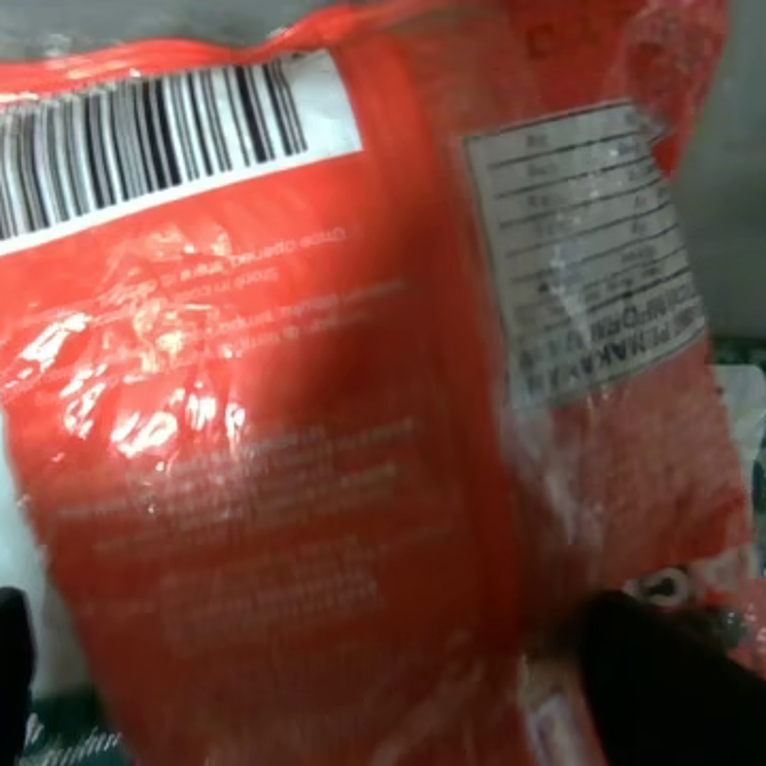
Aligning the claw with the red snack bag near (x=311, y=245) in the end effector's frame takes 0in to the right and 2in up.
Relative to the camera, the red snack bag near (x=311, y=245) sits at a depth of 3in.
